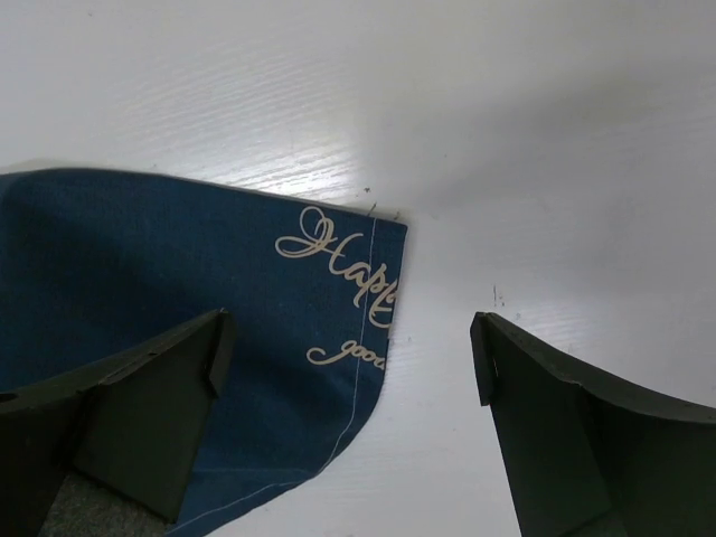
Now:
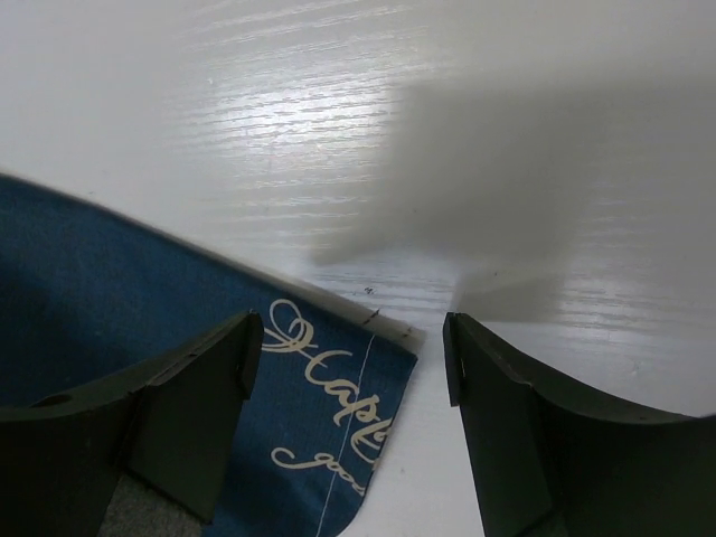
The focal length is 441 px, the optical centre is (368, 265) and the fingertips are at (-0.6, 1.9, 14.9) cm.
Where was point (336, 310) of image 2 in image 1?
[347, 208]
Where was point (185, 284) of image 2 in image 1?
[233, 216]
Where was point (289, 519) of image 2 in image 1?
[329, 403]
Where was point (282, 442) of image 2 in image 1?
[314, 341]
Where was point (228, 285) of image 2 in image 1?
[268, 207]
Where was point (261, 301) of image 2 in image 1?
[293, 213]
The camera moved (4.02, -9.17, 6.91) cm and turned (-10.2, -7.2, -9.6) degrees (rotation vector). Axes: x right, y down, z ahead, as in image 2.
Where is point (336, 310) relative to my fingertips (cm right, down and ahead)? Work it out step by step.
Same point in image 1: (347, 208)
Lens distortion: small
With the camera's turn undone = (347, 208) rotated by (10.2, 7.2, 9.6) degrees = (420, 127)
Parallax in y = 127 - 310 = -183 px
Pixels from centre = 127 - 265 = -138 px
Depth = (focal length * move down - pixels from centre * move ahead) / parallax = (441 * (-9.17) - (-138) * 6.91) / (-183) = (-4043.97 - (-953.58)) / (-183) = -3090.39 / (-183) = 16.9 cm
Right of the camera = (x - centre x) * depth / focal length = (336 - 368) * 16.9 / 441 = -1.2 cm
Down from the camera = (y - centre y) * depth / focal length = (310 - 265) * 16.9 / 441 = 1.7 cm
From the fingertips = (right, down, depth) - fingertips = (-1.2, 1.7, 16.9) - (-0.6, 1.9, 14.9) = (-0.6, -0.2, 2.0) cm
Between the fingers? maybe
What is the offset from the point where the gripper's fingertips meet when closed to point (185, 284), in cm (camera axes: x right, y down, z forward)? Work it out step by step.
Same point in image 1: (233, 216)
Lens distortion: small
With the camera's turn undone = (233, 216) rotated by (10.2, 7.2, 9.6) degrees = (304, 119)
Parallax in y = 119 - 284 = -165 px
Pixels from centre = 119 - 265 = -146 px
Depth = (focal length * move down - pixels from centre * move ahead) / parallax = (441 * (-9.17) - (-146) * 6.91) / (-165) = (-4043.97 - (-1008.86)) / (-165) = -3035.11 / (-165) = 18.4 cm
Right of the camera = (x - centre x) * depth / focal length = (185 - 368) * 18.4 / 441 = -7.6 cm
Down from the camera = (y - centre y) * depth / focal length = (284 - 265) * 18.4 / 441 = 0.8 cm
From the fingertips = (right, down, depth) - fingertips = (-7.6, 0.8, 18.4) - (-0.6, 1.9, 14.9) = (-7.0, -1.1, 3.5) cm
Between the fingers? no
